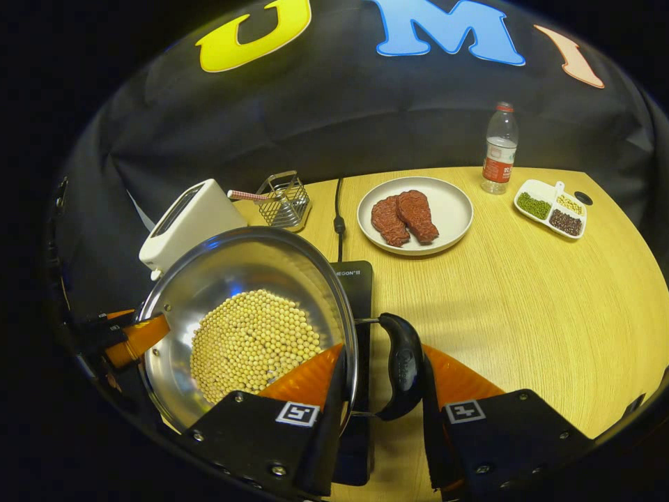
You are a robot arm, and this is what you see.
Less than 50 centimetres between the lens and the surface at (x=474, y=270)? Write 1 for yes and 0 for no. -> 1
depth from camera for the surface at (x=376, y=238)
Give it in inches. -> 14.3 inches.
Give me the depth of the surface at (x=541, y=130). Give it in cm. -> 29.0 centimetres.
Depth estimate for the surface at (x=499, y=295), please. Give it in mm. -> 238 millimetres.
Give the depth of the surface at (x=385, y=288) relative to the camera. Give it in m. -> 0.310 metres.
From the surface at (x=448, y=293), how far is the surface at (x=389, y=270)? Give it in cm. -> 9.6 centimetres.
